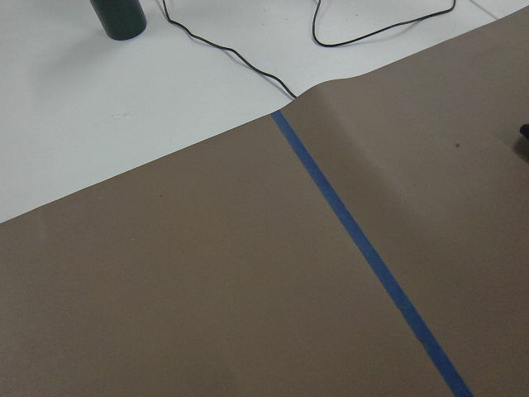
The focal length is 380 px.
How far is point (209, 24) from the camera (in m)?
0.64
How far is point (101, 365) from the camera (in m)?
0.27
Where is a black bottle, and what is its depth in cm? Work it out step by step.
Location: (121, 16)
Edges: (100, 20), (145, 20)
Apparent size = 145 - 100 = 45 px
Actual size ≈ 7.1 cm
Depth = focal length × actual size / apparent size = 380 × 7.1 / 45 = 60.0 cm
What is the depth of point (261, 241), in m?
0.30
